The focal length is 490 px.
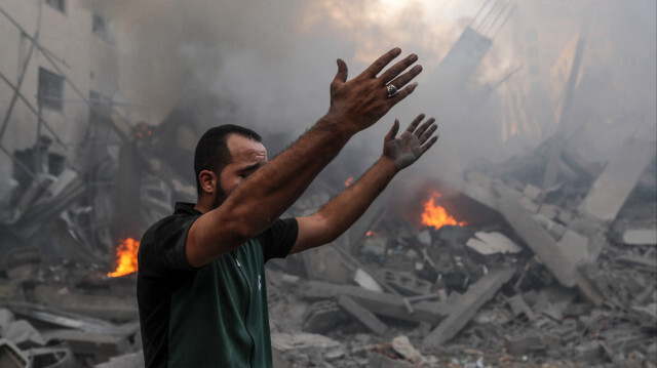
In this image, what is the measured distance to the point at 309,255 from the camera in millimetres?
8820

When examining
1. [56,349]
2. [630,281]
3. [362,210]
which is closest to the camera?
[362,210]

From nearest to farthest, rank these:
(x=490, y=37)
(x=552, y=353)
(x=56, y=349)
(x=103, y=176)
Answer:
(x=56, y=349)
(x=552, y=353)
(x=103, y=176)
(x=490, y=37)

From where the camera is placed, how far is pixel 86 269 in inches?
346

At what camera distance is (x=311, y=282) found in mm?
8375

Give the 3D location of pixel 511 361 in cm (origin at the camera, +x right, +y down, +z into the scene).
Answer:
(246, 238, 654)

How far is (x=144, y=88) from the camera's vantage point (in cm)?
1071

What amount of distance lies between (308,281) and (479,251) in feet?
10.8

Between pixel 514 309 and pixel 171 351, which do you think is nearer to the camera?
pixel 171 351

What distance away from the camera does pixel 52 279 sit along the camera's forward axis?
8.13m

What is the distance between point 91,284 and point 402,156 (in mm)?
7149

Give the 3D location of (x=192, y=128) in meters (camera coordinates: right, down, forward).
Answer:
(-3.18, -1.30, 11.41)

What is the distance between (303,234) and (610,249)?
9.15 m

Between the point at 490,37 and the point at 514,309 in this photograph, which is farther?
the point at 490,37

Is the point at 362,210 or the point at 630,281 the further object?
the point at 630,281

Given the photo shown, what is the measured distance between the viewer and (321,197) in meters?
10.9

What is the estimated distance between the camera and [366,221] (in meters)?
10.1

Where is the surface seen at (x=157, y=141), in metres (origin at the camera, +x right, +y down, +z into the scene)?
(-3.88, -0.96, 11.08)

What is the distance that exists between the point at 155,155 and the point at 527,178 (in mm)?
8944

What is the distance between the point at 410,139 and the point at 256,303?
2.99 feet

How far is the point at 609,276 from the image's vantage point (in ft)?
26.7

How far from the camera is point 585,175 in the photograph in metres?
12.0

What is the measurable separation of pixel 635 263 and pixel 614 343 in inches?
101
